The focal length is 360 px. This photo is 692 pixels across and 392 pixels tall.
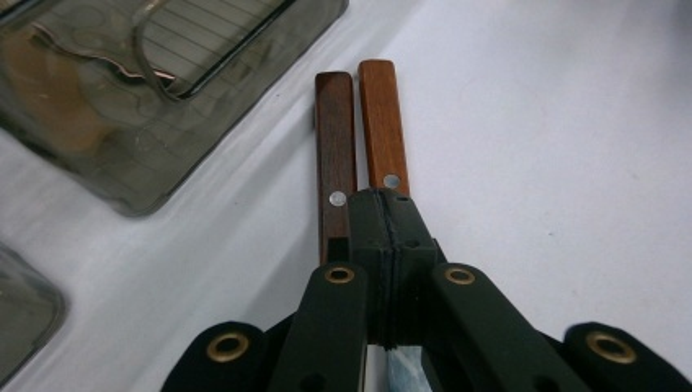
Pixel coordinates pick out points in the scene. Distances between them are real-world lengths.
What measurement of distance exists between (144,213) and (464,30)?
0.564ft

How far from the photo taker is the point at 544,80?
16.9 centimetres

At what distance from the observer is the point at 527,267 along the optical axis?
0.129 meters

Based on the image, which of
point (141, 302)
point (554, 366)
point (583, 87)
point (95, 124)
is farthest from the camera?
point (583, 87)

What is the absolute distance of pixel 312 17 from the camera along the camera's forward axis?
6.24 inches

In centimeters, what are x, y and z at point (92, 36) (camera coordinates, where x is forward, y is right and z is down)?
(8.0, -5.8, -3.6)

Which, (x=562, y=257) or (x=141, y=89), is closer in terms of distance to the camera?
(x=141, y=89)

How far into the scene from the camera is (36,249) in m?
0.125

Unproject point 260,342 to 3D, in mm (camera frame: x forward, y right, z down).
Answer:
(54, -13, 22)

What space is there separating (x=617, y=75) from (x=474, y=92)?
2.95 inches

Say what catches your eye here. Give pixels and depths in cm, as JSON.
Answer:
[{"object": "darker handle", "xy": [333, 138], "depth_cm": 13.7}, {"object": "lighter handle", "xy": [384, 123], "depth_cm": 14.2}]

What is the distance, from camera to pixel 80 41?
0.258 feet

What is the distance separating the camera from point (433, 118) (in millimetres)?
157

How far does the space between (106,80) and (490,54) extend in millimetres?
164

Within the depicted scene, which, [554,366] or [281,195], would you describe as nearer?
[554,366]

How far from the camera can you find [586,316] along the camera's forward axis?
122mm

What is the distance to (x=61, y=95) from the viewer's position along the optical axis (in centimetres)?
8.2

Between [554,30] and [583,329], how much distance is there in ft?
0.603
